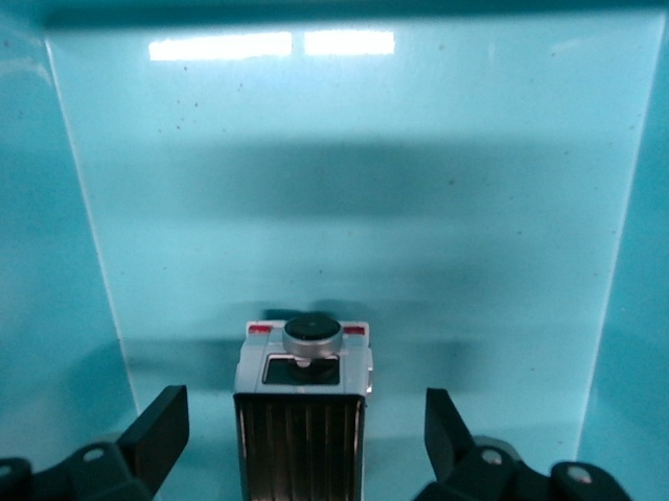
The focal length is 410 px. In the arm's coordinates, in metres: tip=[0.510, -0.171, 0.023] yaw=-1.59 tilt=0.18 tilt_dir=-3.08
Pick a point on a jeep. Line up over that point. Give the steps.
Jeep: at (302, 418)
Going straight down, the gripper lands at: (310, 399)
Error right in the image: about -0.001 m
Error up in the image: about 0.011 m (measured parallel to the ground, though from here the point appears below the landing spot)
Image right, in the arm's axes = (cos(yaw), sin(yaw)) = (cos(-1.59), sin(-1.59)) = (-0.019, -1.000)
Image up, in the arm's axes = (-sin(yaw), cos(yaw)) = (1.000, -0.019)
Move = error right * image right + error up * image up = -0.001 * (-0.019, -1.000) + 0.011 * (1.000, -0.019) = (0.011, 0.001) m
Target = tip + move = (0.510, -0.171) + (0.011, 0.001) = (0.521, -0.170) m
Length of the move = sqrt(0.011^2 + 0.001^2) = 0.011 m
Lined up before moving (within 0.02 m)? 0.011 < 0.02, so yes
